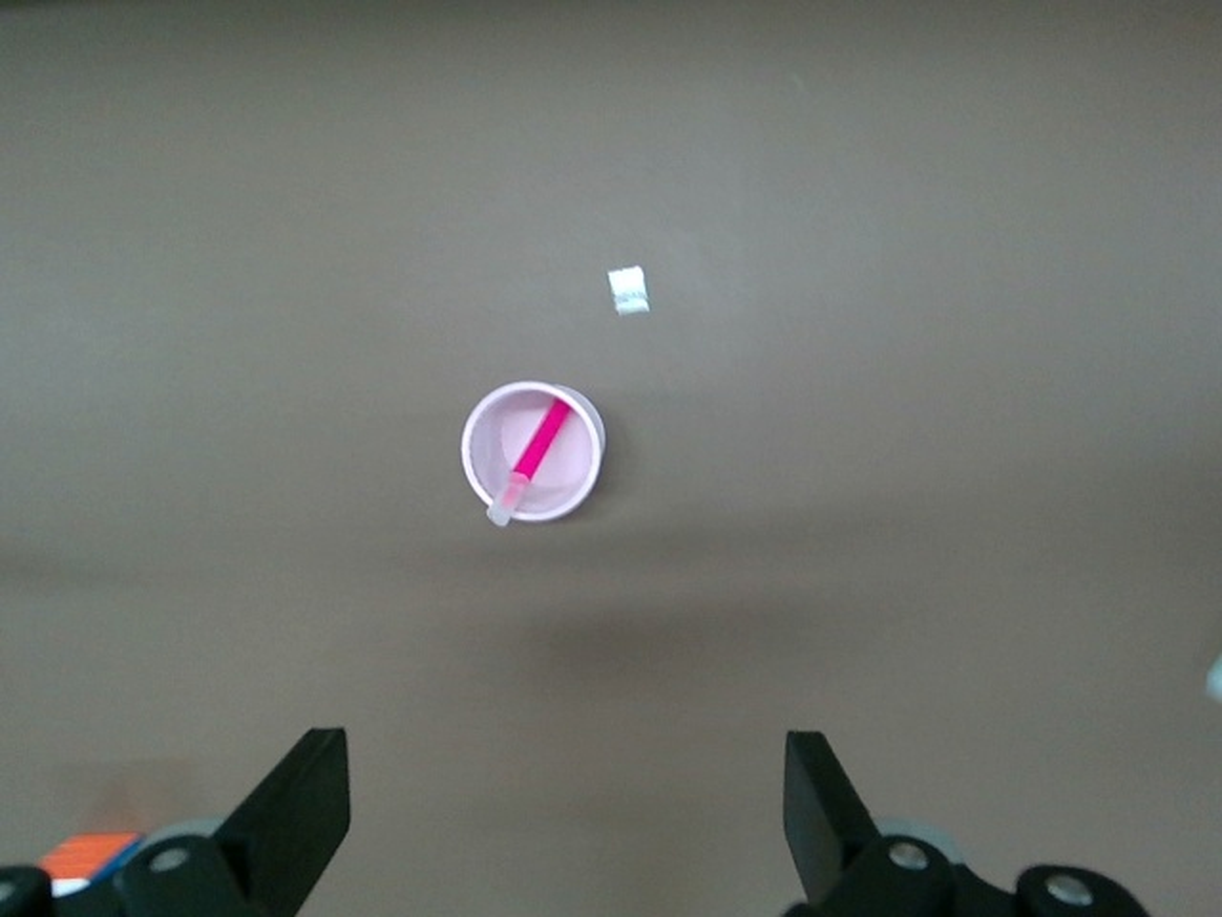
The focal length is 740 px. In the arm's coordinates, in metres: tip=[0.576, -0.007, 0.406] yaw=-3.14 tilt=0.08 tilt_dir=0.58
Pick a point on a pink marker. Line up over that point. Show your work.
Pink marker: at (506, 501)
Spot straight below the gripper: (641, 477)
Gap right in the picture ≈ -0.086 m
Gap up in the picture ≈ -0.003 m
Picture right, in the arm's axes = (cos(yaw), sin(yaw)) = (cos(-3.14), sin(-3.14)) = (-1.000, -0.002)
Picture up, in the arm's axes = (-sin(yaw), cos(yaw)) = (0.002, -1.000)
Move = gap right × picture right + gap up × picture up = -0.086 × (-1.000, -0.002) + (-0.003) × (0.002, -1.000) = (0.086, 0.003) m
New position = tip + move = (0.576, -0.007) + (0.086, 0.003) = (0.662, -0.004) m
Distance to move = √(0.086² + 0.003²) = 0.086 m
Already lined up (within 0.02 m)? 0.086 ≥ 0.02, so no
